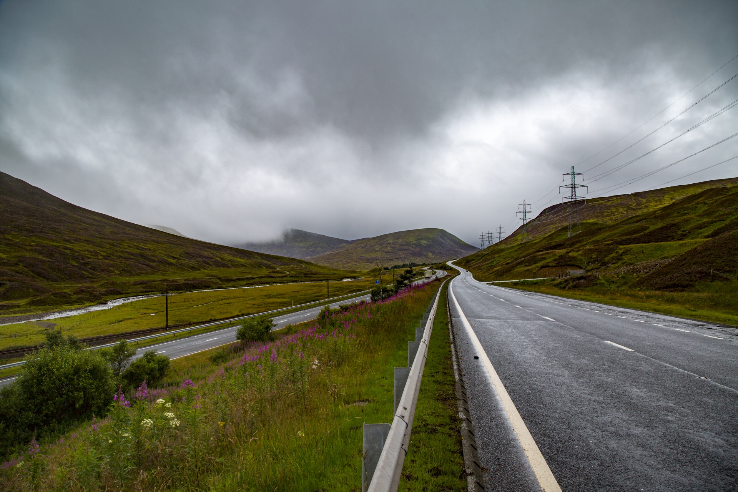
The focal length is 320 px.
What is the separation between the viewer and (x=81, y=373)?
17766 mm

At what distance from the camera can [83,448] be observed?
391 cm

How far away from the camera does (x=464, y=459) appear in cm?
338

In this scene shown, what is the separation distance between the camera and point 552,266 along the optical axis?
208 ft

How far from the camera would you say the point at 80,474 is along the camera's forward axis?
3.85 meters

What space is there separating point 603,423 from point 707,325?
13328 millimetres

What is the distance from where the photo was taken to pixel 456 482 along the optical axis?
2953 millimetres

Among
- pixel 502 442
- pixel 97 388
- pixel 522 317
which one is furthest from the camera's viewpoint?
pixel 97 388

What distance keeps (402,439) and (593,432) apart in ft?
10.3

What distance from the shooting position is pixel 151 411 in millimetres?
5324

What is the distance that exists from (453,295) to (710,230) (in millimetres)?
45859

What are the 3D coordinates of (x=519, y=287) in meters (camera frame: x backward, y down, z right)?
(-46.41, 5.98, 21.84)

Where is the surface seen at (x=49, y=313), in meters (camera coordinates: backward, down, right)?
(-78.81, 16.58, -78.56)

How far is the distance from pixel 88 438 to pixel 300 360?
3.37 metres

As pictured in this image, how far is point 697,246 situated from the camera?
3094 centimetres

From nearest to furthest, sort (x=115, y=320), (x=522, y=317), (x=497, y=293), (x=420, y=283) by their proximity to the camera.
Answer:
(x=522, y=317), (x=497, y=293), (x=420, y=283), (x=115, y=320)

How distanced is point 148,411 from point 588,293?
3820 cm

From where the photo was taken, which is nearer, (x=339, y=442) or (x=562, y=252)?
(x=339, y=442)

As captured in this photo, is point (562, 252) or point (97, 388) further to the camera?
point (562, 252)

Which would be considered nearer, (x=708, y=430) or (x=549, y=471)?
(x=549, y=471)

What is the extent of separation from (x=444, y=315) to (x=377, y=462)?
48.7 feet

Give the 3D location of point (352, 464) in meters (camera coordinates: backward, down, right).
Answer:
(-3.33, 2.27, -0.17)

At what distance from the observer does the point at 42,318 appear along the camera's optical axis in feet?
241
